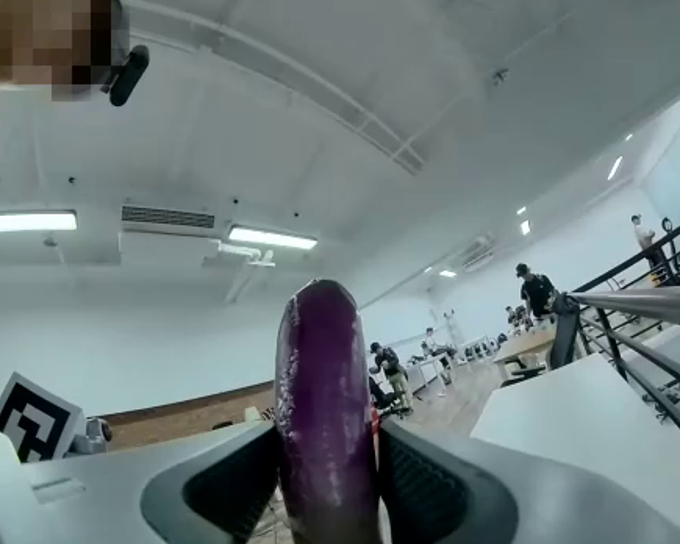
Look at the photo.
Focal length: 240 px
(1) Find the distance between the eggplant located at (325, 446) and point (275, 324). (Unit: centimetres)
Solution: Approximately 408 centimetres
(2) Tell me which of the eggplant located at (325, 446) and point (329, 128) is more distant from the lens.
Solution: Point (329, 128)
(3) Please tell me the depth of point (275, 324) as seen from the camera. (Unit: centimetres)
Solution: Approximately 393 centimetres
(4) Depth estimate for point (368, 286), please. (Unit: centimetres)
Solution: Approximately 401 centimetres
